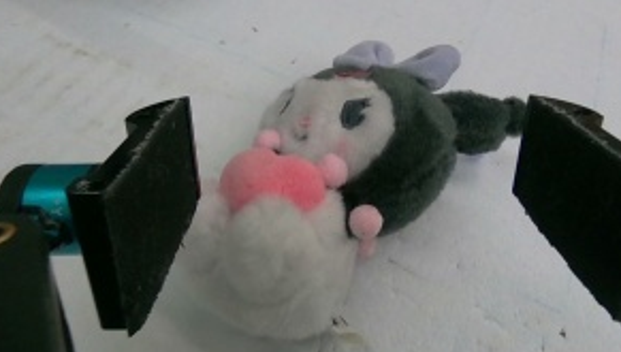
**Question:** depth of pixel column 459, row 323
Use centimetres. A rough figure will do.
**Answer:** From the viewpoint of this photo, pixel column 459, row 323 is 16 centimeters away.

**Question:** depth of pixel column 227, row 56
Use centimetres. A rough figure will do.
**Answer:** From the viewpoint of this photo, pixel column 227, row 56 is 23 centimeters away.

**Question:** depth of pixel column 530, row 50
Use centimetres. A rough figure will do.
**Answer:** From the viewpoint of this photo, pixel column 530, row 50 is 25 centimeters away.

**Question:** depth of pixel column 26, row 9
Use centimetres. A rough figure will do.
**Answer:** From the viewpoint of this photo, pixel column 26, row 9 is 23 centimeters away.

